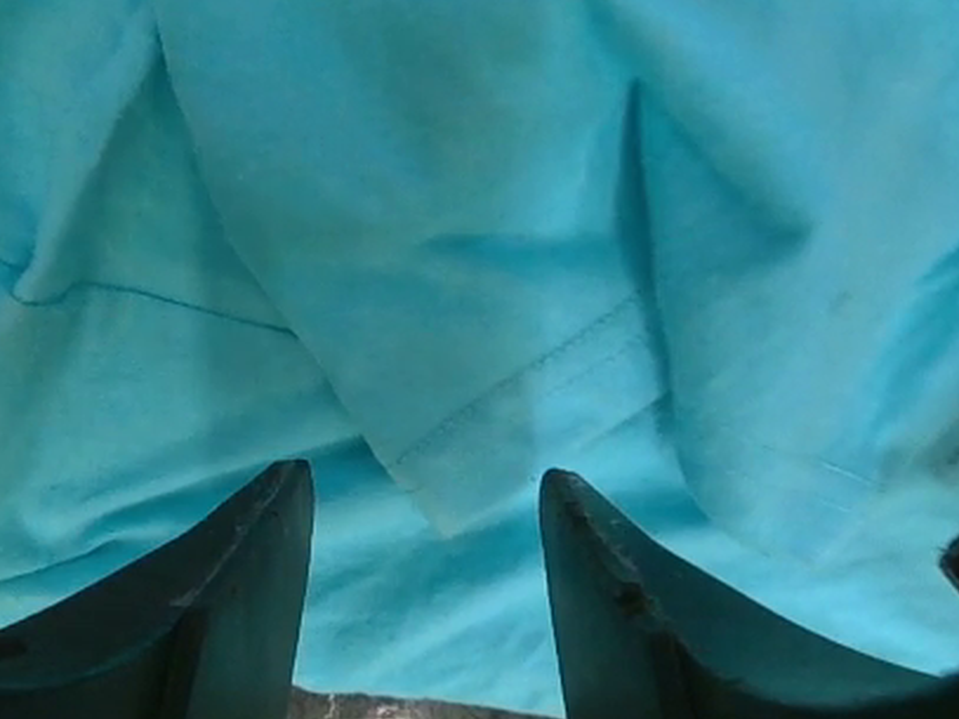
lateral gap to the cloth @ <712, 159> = 0.041 m to the right
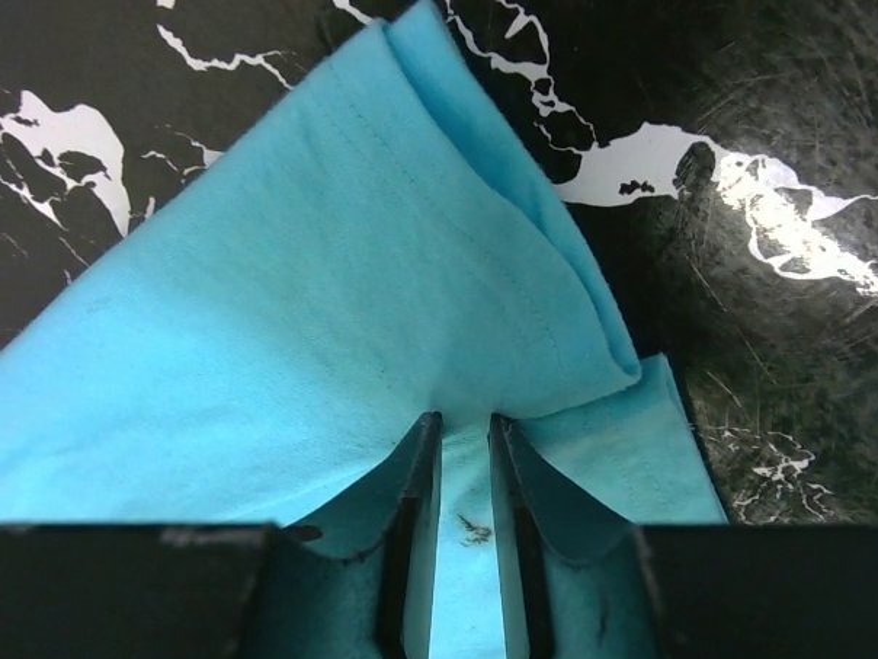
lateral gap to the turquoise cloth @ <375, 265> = 0.021 m to the left
